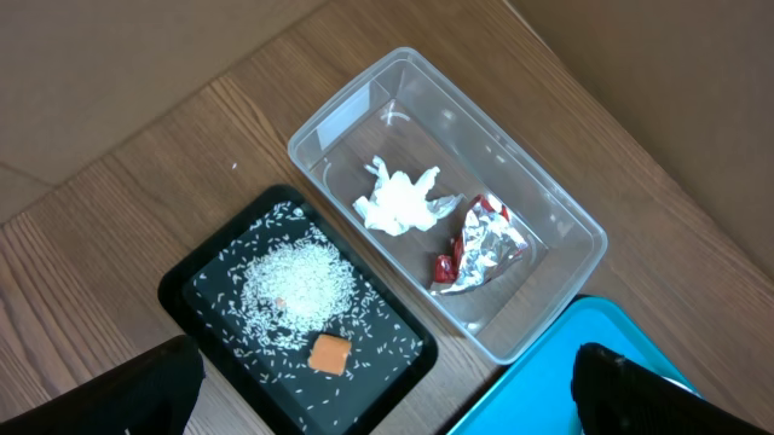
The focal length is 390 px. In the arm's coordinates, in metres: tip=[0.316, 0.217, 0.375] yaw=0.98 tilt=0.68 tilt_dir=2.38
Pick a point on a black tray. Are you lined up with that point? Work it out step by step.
Black tray: at (353, 399)
Spot straight below the gripper: (342, 312)
Gap right in the picture: about 0.016 m
Gap up in the picture: about -0.097 m
Picture right, in the arm's axes = (cos(yaw), sin(yaw)) = (cos(0.98), sin(0.98)) = (0.557, 0.830)
Picture up, in the arm's axes = (-sin(yaw), cos(yaw)) = (-0.830, 0.557)
Move = gap right * picture right + gap up * picture up = 0.016 * (0.557, 0.830) + (-0.097) * (-0.830, 0.557) = (0.089, -0.041) m
New position = tip + move = (0.316, 0.217) + (0.089, -0.041) = (0.405, 0.176) m
Distance to move = sqrt(0.089^2 + (-0.041)^2) = 0.098 m
Lined up (within 0.02 m)? 0.098 >= 0.02, so no
